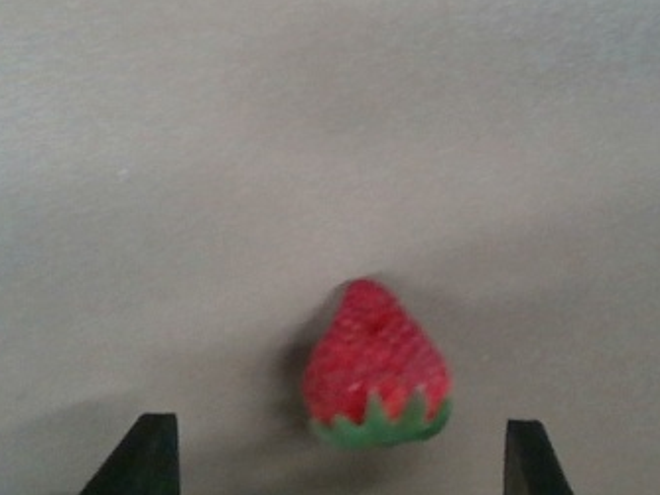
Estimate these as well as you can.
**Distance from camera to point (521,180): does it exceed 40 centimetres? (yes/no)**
no

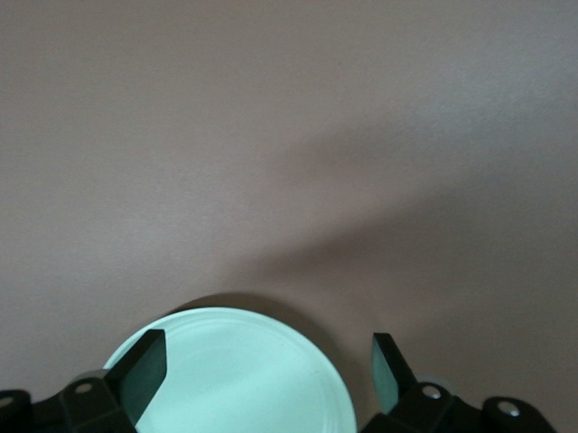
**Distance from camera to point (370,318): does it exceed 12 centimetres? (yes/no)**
yes

